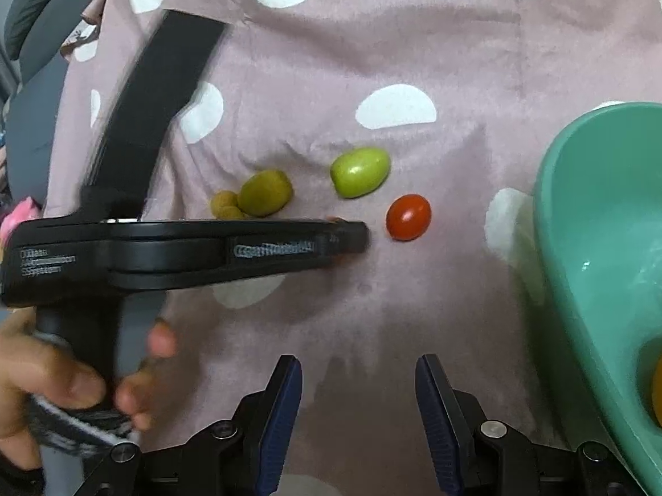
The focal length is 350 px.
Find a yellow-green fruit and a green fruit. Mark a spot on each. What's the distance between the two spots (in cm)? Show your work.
Yellow-green fruit: at (221, 200), depth ≈ 28.1 cm
Green fruit: at (361, 169), depth ≈ 23.9 cm
Offset across the image ≈ 12.0 cm
Depth offset = 28.1 - 23.9 = 4.2 cm
Straight-line distance = √(offset across the image² + depth offset²) = √(12.0² + 4.2²) = 12.7 cm
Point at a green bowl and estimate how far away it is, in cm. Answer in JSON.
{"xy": [624, 179], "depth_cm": 14.3}
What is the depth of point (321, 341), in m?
0.185
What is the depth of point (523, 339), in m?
0.117
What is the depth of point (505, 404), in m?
0.107
